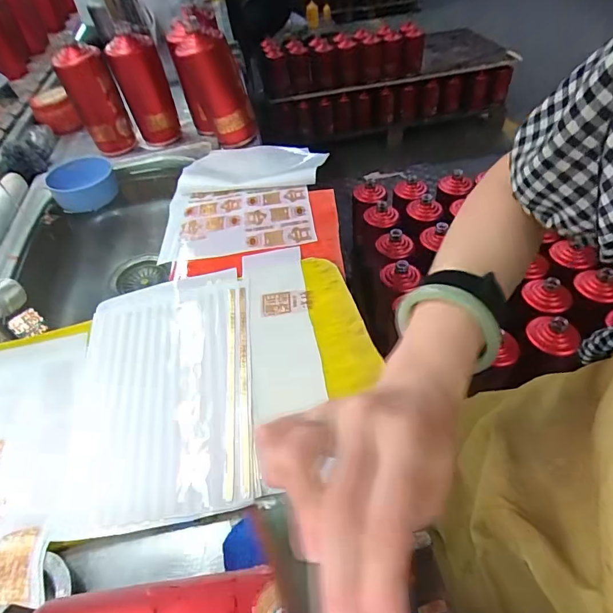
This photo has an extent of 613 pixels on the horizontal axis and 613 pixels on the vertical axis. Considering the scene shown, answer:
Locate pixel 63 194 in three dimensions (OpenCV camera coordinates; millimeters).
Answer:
(-407, -188, 702)

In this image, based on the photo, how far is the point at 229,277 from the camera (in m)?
0.508

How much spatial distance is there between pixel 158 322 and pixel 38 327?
0.622ft

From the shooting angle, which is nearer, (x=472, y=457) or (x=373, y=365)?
(x=472, y=457)

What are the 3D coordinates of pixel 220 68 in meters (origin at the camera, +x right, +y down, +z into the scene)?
(-0.142, -0.391, 0.692)

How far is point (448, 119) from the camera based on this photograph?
2.556m

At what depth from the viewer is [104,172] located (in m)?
0.765

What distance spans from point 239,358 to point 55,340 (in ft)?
0.726

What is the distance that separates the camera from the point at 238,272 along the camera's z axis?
0.516 m

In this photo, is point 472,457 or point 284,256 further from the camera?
point 284,256

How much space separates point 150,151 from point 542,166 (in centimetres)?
74.3

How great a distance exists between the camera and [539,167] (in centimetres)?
26.7

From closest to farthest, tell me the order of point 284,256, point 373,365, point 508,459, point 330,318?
point 508,459 → point 373,365 → point 330,318 → point 284,256

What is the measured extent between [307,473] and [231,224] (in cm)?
46.6

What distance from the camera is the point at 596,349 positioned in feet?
1.229

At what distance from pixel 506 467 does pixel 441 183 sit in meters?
0.874

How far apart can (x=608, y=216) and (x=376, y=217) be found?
2.400 ft

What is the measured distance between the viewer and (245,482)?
0.337m

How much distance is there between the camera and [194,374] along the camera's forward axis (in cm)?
42.6

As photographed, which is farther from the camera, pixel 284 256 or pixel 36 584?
pixel 284 256

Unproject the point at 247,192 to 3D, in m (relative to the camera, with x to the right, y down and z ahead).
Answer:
(-0.091, -0.175, 0.649)

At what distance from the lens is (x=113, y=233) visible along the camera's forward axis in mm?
744

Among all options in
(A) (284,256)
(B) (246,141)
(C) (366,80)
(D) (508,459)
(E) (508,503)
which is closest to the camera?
(E) (508,503)
